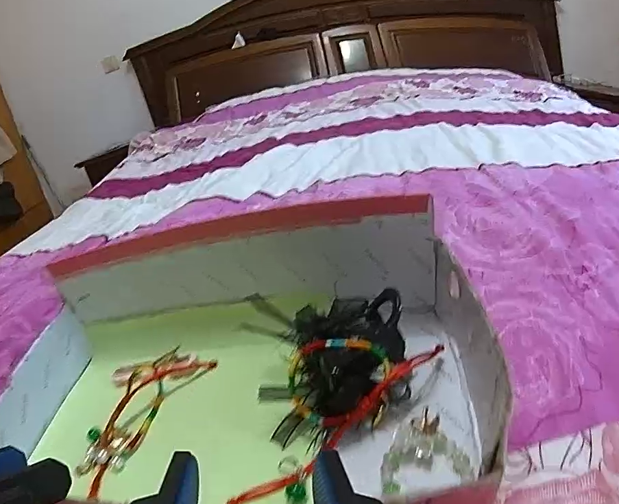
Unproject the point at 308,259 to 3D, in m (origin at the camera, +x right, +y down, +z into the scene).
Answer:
(-0.001, 0.005, 0.258)

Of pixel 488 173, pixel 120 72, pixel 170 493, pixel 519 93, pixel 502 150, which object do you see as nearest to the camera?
pixel 170 493

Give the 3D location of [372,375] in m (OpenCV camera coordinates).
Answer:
(0.031, 0.057, 0.192)

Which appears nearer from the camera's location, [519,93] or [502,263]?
[502,263]

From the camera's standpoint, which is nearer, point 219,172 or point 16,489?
point 16,489

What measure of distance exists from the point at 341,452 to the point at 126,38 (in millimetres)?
2220

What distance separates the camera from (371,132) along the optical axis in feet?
2.626

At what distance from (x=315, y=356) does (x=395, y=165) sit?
1.425ft

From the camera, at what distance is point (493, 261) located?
297 millimetres

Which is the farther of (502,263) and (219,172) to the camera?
(219,172)

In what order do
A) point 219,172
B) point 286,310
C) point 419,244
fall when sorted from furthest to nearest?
point 219,172, point 286,310, point 419,244

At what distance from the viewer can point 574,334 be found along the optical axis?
0.699 ft

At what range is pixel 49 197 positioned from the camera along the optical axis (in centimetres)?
220.9

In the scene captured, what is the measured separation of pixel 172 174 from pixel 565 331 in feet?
2.939

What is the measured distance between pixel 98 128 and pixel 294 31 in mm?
1141

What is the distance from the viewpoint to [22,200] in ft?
6.553

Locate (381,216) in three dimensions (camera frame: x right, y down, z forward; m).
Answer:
(0.040, -0.021, 0.235)

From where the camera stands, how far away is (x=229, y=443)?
20.0cm

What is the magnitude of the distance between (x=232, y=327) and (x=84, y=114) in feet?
7.314

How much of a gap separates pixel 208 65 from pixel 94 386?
1837 millimetres

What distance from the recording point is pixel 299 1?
168.8cm

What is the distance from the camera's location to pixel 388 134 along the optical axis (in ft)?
2.499

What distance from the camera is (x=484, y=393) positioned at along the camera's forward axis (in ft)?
0.578
